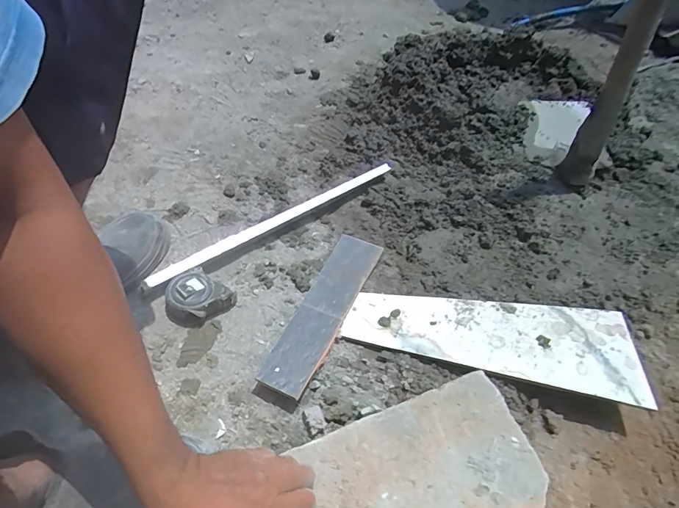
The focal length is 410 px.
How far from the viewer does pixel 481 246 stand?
2.384 feet

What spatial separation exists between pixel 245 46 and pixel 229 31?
0.377ft

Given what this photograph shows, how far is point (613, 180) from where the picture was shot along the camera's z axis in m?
0.863

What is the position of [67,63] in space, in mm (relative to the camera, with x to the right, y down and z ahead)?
(-210, -147, 320)

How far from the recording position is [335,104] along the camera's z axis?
97.4cm

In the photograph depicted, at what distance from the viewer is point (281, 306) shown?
616 millimetres

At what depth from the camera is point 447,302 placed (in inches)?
24.31

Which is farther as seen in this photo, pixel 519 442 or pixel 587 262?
pixel 587 262

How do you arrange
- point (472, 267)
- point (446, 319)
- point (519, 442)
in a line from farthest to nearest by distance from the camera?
1. point (472, 267)
2. point (446, 319)
3. point (519, 442)

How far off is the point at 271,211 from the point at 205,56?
0.552 meters

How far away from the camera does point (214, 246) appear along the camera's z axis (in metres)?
0.669

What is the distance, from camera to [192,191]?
736mm

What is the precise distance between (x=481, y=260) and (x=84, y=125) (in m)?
0.589

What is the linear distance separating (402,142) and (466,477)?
2.155ft

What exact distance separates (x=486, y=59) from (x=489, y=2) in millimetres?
352

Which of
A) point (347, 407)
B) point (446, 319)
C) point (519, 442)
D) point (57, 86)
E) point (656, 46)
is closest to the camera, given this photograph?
point (57, 86)

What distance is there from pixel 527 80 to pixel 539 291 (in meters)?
0.653

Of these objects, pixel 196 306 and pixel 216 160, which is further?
pixel 216 160

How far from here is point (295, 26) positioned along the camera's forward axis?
1.249 metres

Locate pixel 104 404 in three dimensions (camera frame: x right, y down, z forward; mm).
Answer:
(-168, 108, 296)

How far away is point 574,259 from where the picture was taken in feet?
2.357

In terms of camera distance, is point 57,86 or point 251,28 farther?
point 251,28

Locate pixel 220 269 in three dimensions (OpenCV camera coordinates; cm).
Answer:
(-18.5, 2.5, 64.3)
